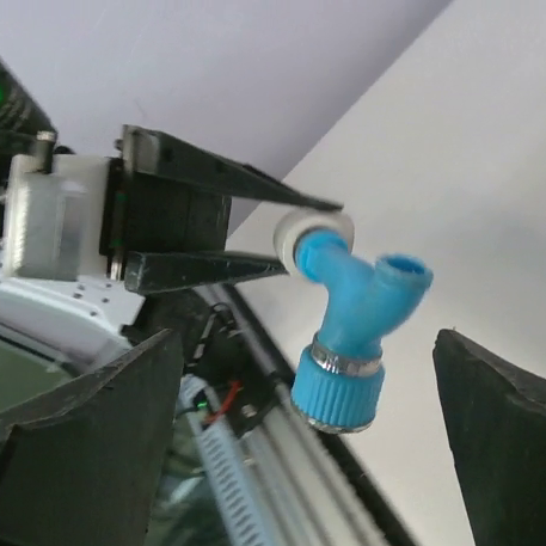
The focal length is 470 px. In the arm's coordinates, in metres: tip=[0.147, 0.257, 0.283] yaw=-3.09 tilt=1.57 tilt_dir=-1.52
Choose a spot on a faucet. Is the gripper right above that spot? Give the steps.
Faucet: pixel (348, 313)
Spot straight below the gripper: (527, 512)
Offset right in the image ≈ 0.001 m
Offset up in the image ≈ 0.024 m
Image right, in the arm's axes = (cos(yaw), sin(yaw)) = (cos(-3.09), sin(-3.09)) = (-0.999, -0.052)
Image up, in the arm's axes = (-sin(yaw), cos(yaw)) = (0.052, -0.999)
Move = offset right · image right + offset up · image up = 0.001 · (-0.999, -0.052) + 0.024 · (0.052, -0.999) = (0.000, -0.024) m
Target = tip + move = (0.147, 0.257) + (0.000, -0.024) = (0.147, 0.233) m
Length of the move = √(0.000² + (-0.024)²) = 0.024 m
Lined up (within 0.02 m)? 0.024 ≥ 0.02, so no
